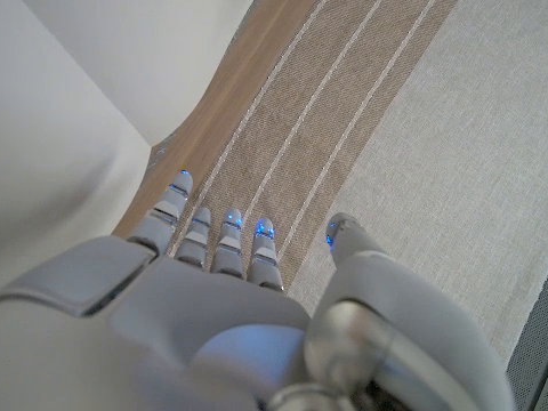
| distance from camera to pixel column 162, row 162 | 31.6 centimetres |
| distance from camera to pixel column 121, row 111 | 19.4 centimetres |
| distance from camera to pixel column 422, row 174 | 65.2 centimetres |
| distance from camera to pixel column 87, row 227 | 23.4 centimetres |
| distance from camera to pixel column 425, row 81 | 67.4 centimetres |
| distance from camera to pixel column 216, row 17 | 25.0 centimetres |
